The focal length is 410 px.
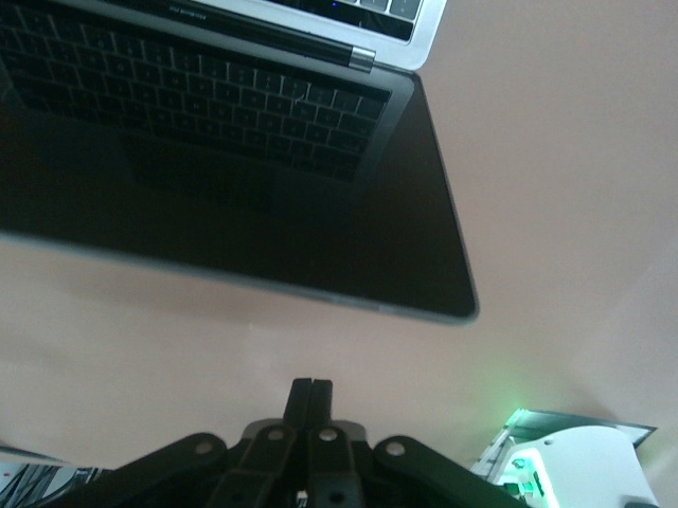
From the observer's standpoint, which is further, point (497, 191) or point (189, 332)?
point (189, 332)

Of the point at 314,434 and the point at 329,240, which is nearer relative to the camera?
the point at 314,434

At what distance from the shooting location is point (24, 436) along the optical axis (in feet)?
1.673

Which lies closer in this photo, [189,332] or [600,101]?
[600,101]

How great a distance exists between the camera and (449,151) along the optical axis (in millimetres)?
311

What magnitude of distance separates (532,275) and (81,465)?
0.619m

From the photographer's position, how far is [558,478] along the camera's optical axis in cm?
47.2

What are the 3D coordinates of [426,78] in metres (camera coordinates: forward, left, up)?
(0.282, -0.058, 0.122)

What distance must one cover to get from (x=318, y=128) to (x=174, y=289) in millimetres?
251

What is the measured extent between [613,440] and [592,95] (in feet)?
1.379

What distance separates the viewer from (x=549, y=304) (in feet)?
1.305

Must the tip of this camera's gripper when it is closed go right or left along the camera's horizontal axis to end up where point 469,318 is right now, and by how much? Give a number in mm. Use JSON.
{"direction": "right", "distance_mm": 51}

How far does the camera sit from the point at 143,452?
1.754 feet

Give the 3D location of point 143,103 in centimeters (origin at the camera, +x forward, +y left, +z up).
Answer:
(18.5, 9.0, 6.9)

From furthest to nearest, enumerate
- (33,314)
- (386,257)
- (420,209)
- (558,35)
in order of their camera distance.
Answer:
1. (33,314)
2. (558,35)
3. (420,209)
4. (386,257)

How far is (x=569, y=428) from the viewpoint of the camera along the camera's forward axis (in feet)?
1.684

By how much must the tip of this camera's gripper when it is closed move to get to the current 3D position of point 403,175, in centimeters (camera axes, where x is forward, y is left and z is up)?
(1.5, -3.8, 9.5)

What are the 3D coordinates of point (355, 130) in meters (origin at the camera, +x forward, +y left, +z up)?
(0.203, -0.007, 0.062)

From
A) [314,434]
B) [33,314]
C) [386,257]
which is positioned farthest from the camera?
[33,314]

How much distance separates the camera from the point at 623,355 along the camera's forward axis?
441 mm

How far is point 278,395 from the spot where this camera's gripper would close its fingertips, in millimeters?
327

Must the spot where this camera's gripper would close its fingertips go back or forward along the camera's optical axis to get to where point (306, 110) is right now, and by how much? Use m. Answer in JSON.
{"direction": "forward", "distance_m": 0.046}

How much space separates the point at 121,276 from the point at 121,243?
28.7 cm

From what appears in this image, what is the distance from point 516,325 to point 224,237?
363mm

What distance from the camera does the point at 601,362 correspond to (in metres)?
0.447

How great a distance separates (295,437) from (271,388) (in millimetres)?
365

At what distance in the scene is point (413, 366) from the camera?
1.461 feet
